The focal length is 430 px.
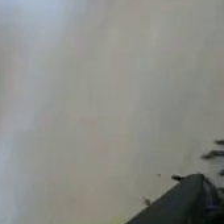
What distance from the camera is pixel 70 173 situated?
5.83 inches

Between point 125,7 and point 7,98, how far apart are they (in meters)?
0.054

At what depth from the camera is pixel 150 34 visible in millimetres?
136

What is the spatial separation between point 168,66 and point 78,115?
0.114ft

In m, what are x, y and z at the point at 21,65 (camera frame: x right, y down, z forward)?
(-0.029, -0.016, 0.161)

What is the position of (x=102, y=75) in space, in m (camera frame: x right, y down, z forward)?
(-0.002, -0.012, 0.144)

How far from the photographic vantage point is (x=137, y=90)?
0.137m

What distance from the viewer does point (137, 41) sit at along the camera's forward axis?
0.138 m

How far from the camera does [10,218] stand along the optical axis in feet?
0.523

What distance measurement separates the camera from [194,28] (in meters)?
0.129

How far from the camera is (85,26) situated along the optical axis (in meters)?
0.149

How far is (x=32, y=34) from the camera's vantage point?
159 millimetres

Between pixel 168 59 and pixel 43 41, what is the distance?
0.047 meters

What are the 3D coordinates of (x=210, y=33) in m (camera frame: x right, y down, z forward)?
(0.029, -0.024, 0.126)

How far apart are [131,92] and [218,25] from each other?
35mm

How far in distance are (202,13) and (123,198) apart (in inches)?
2.46

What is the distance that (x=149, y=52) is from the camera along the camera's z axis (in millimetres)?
136
